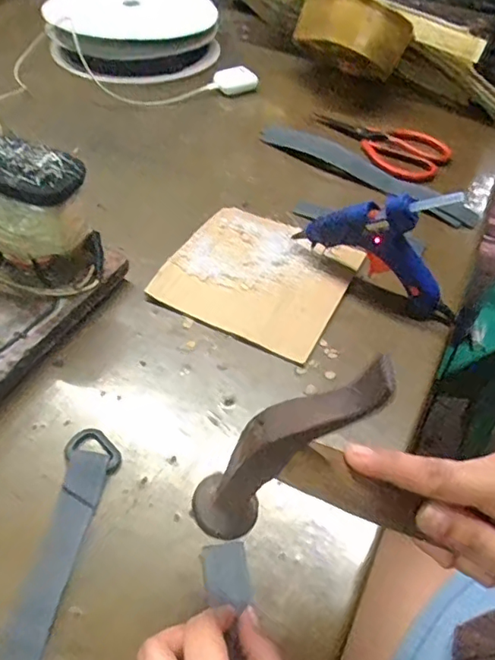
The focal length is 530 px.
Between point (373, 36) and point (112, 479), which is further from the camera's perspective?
point (373, 36)

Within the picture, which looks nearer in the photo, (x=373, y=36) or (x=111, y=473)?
(x=111, y=473)

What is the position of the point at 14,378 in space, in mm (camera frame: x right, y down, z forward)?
(-168, 35, 380)

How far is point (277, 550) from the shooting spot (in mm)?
324

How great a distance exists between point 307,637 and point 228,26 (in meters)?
0.967

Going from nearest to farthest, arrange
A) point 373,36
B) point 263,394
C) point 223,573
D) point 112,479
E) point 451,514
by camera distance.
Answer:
1. point 451,514
2. point 223,573
3. point 112,479
4. point 263,394
5. point 373,36

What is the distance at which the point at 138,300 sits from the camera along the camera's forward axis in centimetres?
46.6

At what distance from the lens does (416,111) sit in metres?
0.768

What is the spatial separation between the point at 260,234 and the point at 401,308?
0.154 m

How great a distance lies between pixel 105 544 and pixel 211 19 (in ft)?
2.506

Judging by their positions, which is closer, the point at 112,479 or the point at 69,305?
the point at 112,479

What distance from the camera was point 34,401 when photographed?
38.8 cm

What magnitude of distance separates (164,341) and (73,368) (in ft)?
0.245

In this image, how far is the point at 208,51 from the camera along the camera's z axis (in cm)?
77.7

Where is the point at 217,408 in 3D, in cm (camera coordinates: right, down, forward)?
(-2.2, 5.9, 39.3)

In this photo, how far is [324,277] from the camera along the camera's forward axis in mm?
493

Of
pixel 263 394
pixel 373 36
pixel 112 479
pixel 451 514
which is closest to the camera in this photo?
pixel 451 514

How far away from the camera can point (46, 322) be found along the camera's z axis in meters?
0.403

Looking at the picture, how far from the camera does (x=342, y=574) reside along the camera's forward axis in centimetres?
32.4

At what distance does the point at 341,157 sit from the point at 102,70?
1.207 feet

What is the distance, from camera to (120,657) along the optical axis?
11.29 inches

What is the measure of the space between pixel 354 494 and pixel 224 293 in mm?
267

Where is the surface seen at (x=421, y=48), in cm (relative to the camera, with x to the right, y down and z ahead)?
(23.7, -38.2, 71.5)
